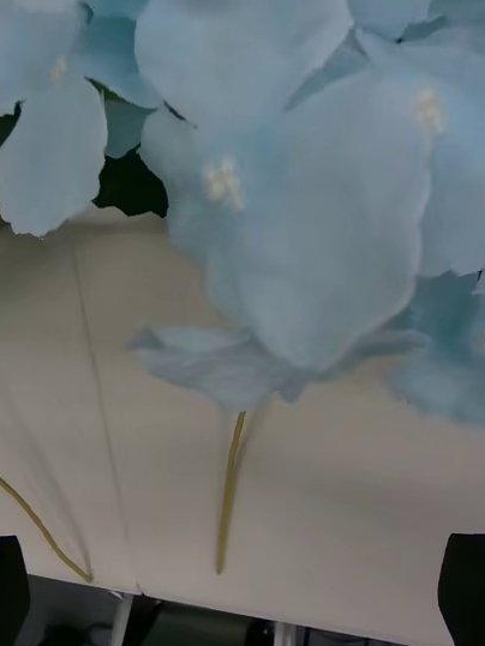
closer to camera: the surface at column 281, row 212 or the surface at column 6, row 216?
The surface at column 281, row 212
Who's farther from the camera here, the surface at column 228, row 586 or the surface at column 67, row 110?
The surface at column 228, row 586
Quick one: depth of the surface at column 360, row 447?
About 7.8 inches
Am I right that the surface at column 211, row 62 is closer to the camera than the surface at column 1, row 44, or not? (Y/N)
Y
